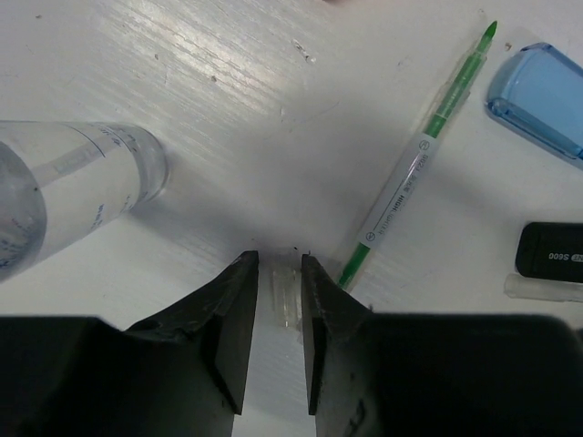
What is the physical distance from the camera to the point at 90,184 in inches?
3.35

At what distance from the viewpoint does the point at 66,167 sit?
0.077 metres

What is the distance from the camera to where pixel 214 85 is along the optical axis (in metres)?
0.133

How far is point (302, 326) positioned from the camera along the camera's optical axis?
152 mm

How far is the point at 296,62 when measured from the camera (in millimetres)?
132

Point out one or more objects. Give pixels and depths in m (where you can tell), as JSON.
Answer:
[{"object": "green pen", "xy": [414, 178], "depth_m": 0.144}, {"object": "clear bottle", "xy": [64, 196]}, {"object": "small clear cap", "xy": [288, 296]}]

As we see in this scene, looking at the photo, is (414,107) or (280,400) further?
(280,400)

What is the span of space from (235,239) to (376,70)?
86 millimetres

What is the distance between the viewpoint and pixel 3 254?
0.203 ft

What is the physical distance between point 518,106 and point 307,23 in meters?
0.081

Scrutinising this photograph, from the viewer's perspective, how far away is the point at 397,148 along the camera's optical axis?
5.53 inches

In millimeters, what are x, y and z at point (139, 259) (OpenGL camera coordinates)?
(-64, -16, -149)

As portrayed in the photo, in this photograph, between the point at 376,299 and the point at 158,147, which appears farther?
the point at 376,299

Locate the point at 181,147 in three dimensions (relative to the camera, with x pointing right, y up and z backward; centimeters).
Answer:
(-4.3, 2.9, -13.8)

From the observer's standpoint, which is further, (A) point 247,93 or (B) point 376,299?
(B) point 376,299

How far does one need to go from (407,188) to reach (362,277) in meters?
0.042

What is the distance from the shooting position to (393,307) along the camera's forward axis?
0.159m

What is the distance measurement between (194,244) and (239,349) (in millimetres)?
53
